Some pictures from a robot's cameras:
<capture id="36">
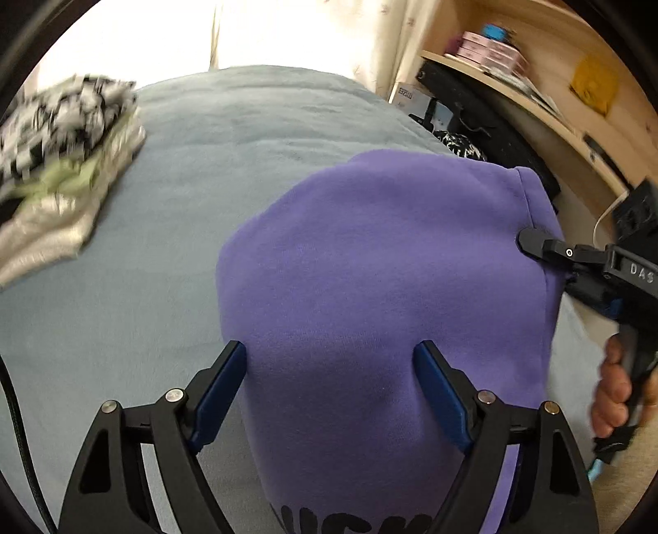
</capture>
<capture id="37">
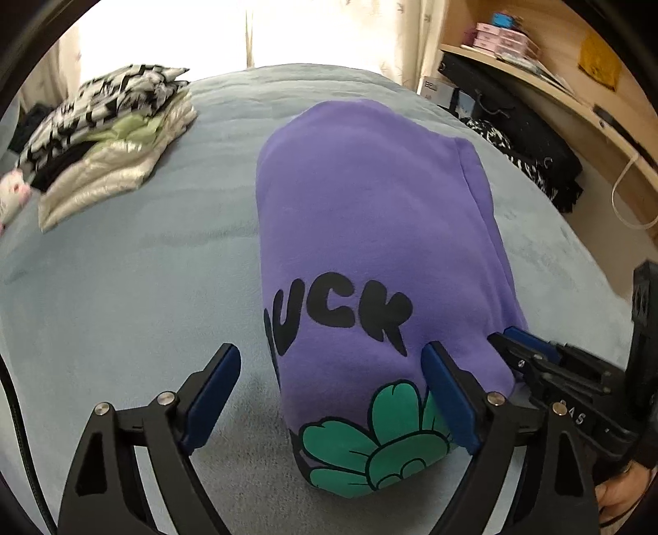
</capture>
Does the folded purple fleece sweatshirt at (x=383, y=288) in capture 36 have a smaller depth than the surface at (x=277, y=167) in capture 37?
yes

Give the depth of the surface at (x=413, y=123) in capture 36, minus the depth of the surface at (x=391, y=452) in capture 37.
50.1 centimetres

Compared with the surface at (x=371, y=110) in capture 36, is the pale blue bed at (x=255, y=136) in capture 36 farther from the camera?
no

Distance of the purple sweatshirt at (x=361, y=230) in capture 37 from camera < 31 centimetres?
yes

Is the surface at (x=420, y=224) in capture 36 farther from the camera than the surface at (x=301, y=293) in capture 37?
yes

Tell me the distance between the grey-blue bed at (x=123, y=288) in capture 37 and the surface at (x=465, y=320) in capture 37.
26.8 centimetres

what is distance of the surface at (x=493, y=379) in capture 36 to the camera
10.6 centimetres

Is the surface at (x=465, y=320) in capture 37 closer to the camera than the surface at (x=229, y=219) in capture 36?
yes

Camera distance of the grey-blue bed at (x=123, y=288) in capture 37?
17.7 centimetres

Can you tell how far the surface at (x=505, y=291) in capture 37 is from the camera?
16.0 centimetres

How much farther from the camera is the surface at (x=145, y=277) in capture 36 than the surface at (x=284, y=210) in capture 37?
6.1 centimetres

